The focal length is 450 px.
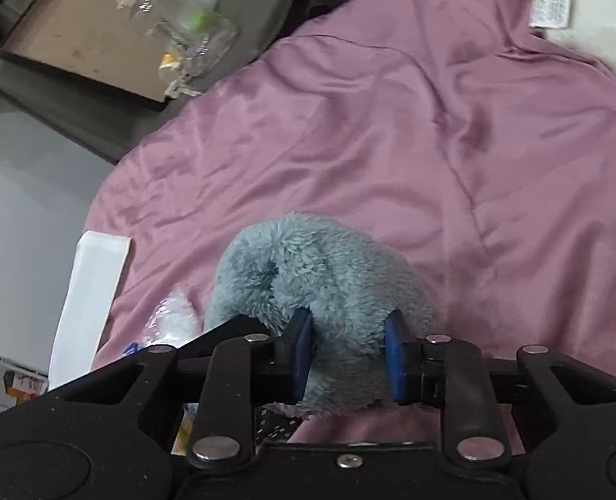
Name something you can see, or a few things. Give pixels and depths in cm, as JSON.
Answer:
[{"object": "white flat box", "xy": [90, 288], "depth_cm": 62.5}]

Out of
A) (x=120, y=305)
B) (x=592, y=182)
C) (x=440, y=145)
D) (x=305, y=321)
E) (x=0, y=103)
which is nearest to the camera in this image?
(x=305, y=321)

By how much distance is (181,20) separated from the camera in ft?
2.122

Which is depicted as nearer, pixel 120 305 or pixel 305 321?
pixel 305 321

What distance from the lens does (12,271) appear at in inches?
54.66

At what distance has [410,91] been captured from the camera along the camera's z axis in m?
0.294

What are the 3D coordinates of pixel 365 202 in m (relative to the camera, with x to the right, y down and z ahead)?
(0.037, -0.031, 0.292)

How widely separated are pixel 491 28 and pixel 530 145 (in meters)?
0.097

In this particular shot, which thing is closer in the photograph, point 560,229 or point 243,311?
point 243,311

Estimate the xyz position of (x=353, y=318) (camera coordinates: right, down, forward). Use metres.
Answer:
(0.013, 0.020, 0.132)

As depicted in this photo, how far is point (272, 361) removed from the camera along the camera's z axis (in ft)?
0.330

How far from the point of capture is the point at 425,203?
257 millimetres

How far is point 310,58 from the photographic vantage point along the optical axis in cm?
39.7

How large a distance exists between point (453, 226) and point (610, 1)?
175 mm

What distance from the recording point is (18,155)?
1.449 meters

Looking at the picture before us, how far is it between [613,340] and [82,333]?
2.088ft

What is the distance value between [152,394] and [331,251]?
78 mm

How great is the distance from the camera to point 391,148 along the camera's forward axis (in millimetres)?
292
